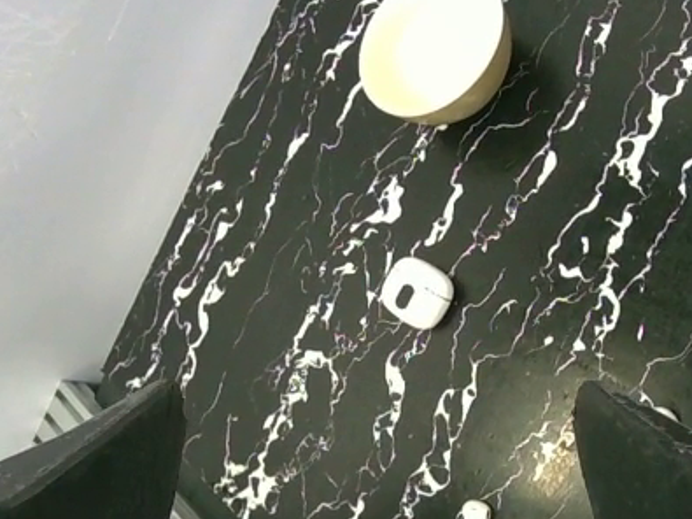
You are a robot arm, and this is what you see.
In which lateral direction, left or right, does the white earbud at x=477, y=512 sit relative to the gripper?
right
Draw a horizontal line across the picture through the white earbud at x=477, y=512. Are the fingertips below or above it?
above
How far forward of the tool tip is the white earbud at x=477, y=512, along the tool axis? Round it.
4 inches
